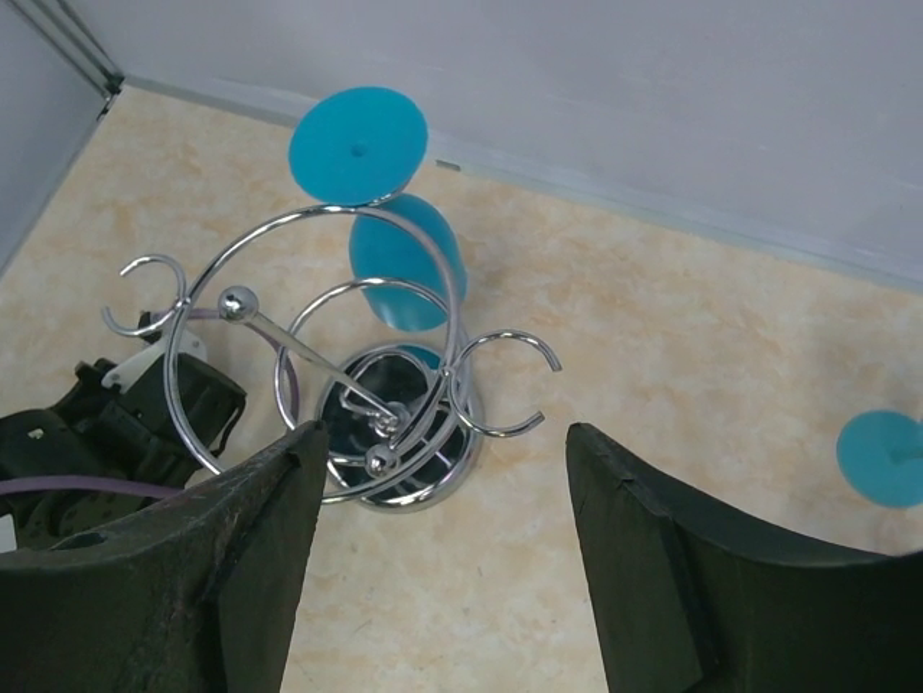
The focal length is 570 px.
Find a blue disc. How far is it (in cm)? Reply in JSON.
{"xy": [883, 455], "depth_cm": 43.4}
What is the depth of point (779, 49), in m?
0.36
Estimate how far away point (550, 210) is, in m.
0.54
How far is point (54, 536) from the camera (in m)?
0.32
